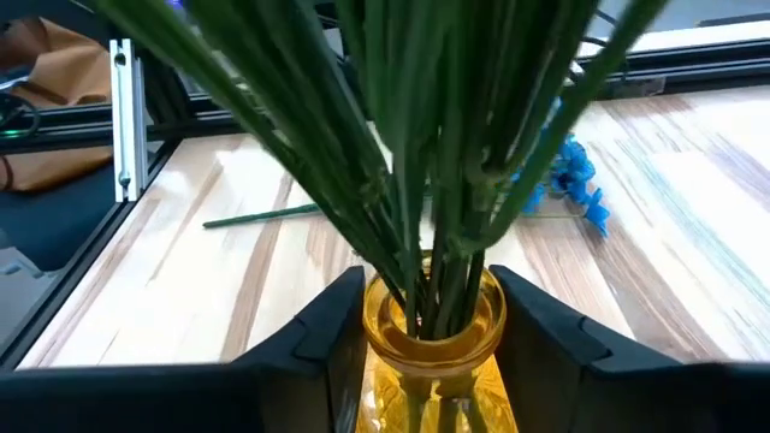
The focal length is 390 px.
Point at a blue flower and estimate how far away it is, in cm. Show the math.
Position in the image: (597, 214)
Edge pixels: (590, 196), (604, 236)
Size in the image = sqrt((604 - 590)**2 + (236 - 196)**2) = 42 px
Actual size ~ 2.9 cm
Depth = focal length * actual size / size in the image = 390 * 2.9 / 42 = 26.9 cm
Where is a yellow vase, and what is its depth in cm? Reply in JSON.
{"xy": [434, 390], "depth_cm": 9.2}
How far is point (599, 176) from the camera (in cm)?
31.7
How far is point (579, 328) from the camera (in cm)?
6.8
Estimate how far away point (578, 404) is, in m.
0.063
